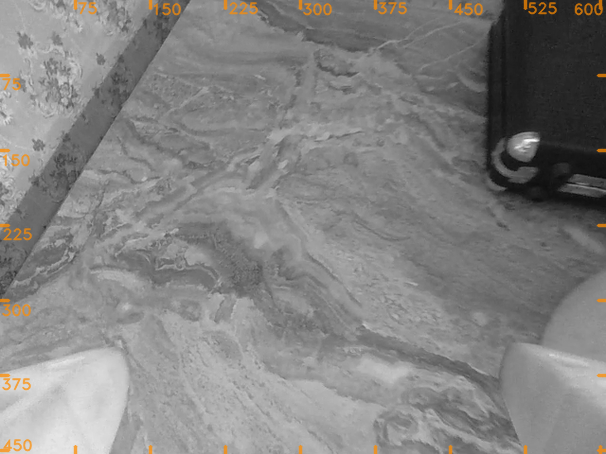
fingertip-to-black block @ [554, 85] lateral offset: 0.187 m right
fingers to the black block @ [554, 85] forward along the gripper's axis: 0.237 m
